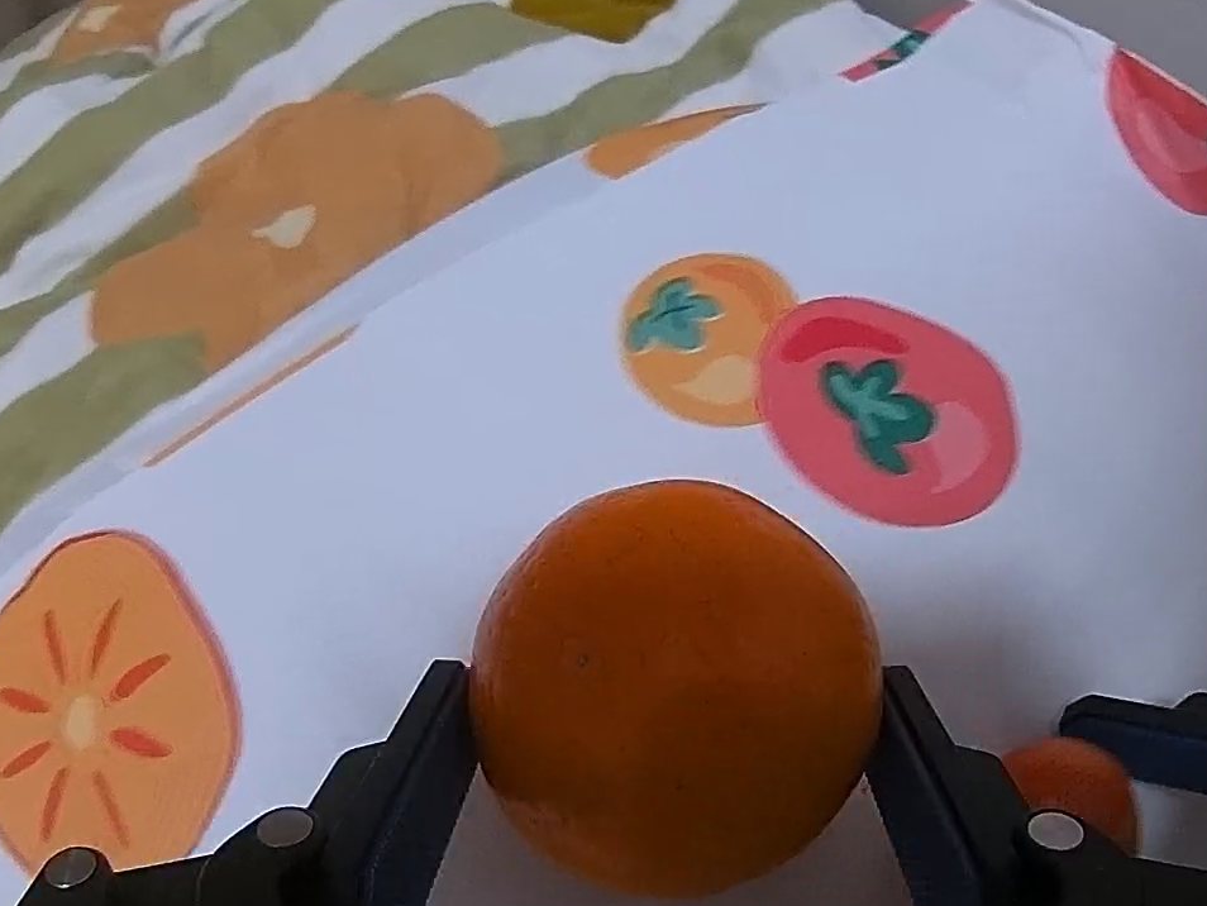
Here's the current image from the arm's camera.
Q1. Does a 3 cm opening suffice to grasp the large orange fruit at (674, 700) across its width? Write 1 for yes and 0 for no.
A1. 0

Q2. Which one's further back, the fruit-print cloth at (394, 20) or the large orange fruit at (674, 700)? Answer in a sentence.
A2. Seen from the camera, of the fruit-print cloth at (394, 20) and the large orange fruit at (674, 700) the further one is the fruit-print cloth.

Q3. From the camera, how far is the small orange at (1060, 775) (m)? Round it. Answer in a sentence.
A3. In this image, the depth of the small orange at (1060, 775) is roughly 0.11 m.

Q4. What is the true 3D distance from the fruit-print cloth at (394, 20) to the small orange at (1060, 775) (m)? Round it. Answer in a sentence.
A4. Between the fruit-print cloth at (394, 20) and the small orange at (1060, 775), the distance is 0.60 m.

